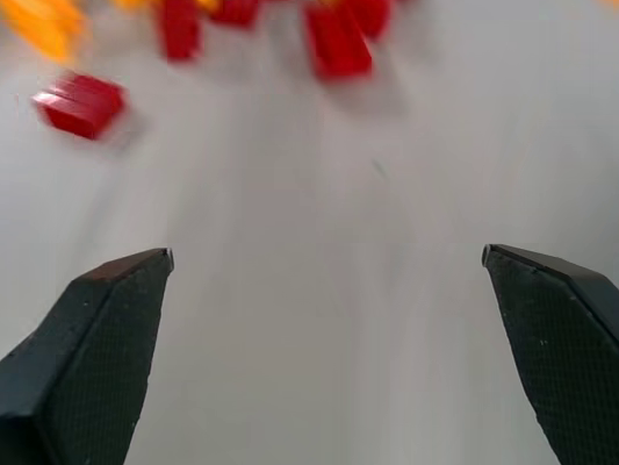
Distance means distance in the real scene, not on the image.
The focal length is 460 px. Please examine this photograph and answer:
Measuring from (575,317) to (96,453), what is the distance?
7.4 cm

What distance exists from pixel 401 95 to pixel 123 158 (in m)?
0.158

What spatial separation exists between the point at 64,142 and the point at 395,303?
0.596 ft

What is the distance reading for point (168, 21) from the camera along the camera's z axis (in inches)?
9.96

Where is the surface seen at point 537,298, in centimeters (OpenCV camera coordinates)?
(4.1, 1.2, 8.2)

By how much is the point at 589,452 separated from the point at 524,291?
2.9 centimetres

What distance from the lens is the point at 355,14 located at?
288 millimetres

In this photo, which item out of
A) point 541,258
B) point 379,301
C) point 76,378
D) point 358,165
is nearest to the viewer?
point 76,378

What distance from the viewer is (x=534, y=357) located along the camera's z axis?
0.082 meters

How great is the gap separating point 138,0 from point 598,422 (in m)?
0.328

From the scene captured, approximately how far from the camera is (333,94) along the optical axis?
0.873 feet

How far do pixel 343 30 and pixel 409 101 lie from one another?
5.8 cm

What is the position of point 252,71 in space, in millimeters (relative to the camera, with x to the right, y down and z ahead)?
(-34, -97, 273)

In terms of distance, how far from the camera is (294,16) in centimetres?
30.8

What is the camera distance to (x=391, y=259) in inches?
7.79

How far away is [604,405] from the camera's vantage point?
0.065 m

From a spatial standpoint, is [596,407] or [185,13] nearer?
[596,407]

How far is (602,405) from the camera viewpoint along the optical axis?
6.5cm

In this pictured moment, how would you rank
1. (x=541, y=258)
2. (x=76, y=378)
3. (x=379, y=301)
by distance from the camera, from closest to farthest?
(x=76, y=378) → (x=541, y=258) → (x=379, y=301)

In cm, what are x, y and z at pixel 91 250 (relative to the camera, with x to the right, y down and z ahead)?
(-9.2, 0.8, 19.4)

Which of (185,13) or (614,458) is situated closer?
(614,458)

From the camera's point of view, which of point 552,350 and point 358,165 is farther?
point 358,165

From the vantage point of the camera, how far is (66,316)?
6.7 cm
